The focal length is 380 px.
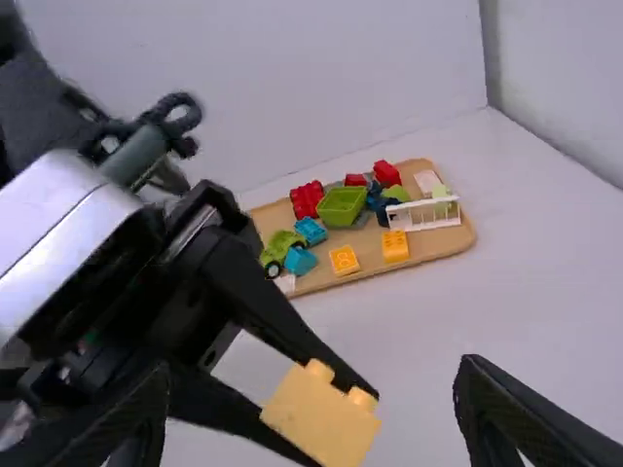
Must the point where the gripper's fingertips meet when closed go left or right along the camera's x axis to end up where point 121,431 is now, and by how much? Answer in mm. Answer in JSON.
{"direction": "left", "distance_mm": 37}

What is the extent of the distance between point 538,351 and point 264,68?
64.1 centimetres

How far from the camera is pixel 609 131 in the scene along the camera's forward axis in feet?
1.642

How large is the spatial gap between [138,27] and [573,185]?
0.744 m

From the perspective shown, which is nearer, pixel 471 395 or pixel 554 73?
pixel 471 395

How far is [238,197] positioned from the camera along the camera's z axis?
83.9 centimetres

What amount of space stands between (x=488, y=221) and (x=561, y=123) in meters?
0.243

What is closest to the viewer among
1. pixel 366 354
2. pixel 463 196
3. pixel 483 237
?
pixel 366 354

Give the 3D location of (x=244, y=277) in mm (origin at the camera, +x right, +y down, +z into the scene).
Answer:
(-25, 14, 139)

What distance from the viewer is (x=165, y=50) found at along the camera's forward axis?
2.270ft

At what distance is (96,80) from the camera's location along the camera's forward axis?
713 millimetres

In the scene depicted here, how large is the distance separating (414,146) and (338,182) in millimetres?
178

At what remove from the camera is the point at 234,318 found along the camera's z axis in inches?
6.81

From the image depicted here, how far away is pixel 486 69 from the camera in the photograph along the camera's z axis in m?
0.755

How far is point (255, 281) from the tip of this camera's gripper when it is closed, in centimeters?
5.3

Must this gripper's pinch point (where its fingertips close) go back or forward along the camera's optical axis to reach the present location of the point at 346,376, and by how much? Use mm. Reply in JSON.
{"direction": "forward", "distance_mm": 39}

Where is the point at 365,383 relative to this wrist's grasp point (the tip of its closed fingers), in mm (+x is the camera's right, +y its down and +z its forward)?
(18, 16, 39)

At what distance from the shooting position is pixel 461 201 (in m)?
0.564

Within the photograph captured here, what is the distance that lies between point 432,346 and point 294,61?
575mm

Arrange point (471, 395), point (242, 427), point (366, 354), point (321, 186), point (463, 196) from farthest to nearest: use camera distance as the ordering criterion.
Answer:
point (321, 186)
point (463, 196)
point (366, 354)
point (242, 427)
point (471, 395)

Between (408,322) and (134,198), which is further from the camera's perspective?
(408,322)

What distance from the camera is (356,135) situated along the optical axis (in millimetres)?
809

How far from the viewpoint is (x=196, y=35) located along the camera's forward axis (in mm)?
682

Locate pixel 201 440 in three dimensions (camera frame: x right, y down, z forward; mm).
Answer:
(-116, 210, 393)

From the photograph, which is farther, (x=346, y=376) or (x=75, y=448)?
(x=346, y=376)

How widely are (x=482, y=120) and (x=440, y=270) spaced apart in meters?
0.429

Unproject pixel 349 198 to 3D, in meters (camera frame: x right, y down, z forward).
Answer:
(0.059, -0.062, 0.604)
